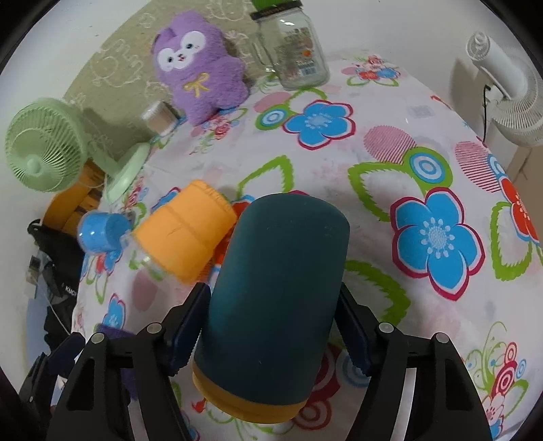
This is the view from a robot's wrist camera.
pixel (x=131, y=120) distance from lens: 36.9cm.
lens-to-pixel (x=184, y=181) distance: 25.9cm.
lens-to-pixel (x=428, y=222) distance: 12.1cm.
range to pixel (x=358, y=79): 22.2cm.
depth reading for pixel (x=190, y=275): 14.5cm.
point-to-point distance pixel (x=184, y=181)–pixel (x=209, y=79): 17.2cm.
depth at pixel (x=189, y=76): 24.5cm.
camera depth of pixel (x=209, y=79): 25.3cm.
